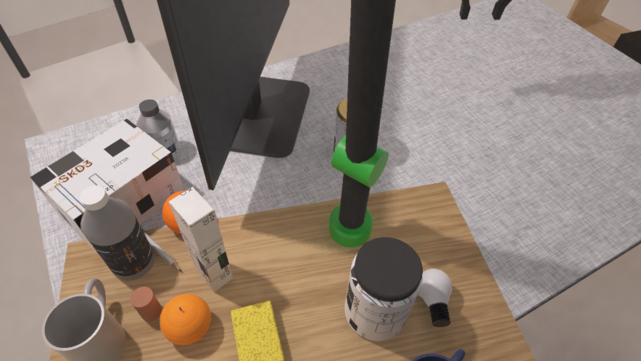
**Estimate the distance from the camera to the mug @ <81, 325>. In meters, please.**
0.609

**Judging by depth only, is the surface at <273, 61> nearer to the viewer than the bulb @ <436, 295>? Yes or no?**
no

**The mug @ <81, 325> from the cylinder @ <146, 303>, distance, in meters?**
0.100

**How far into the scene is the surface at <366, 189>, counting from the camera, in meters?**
0.624

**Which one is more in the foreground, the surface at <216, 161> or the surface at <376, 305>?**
surface at <376, 305>

